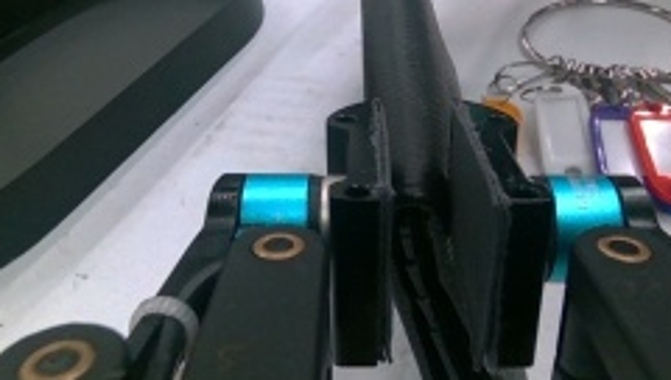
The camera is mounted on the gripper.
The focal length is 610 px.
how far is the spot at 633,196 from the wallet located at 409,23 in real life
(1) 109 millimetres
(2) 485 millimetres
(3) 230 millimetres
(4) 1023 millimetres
(1)

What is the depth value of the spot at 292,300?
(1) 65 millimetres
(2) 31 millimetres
(1)

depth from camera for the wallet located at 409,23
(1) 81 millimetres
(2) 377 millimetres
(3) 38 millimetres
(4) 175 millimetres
(4)

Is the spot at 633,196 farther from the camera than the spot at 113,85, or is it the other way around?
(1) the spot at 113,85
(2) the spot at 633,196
(1)

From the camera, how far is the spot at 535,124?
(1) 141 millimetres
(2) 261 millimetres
(2)

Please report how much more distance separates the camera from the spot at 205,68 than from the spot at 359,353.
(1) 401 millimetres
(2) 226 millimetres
(2)

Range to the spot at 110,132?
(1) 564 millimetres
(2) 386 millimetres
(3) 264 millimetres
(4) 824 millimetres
(3)

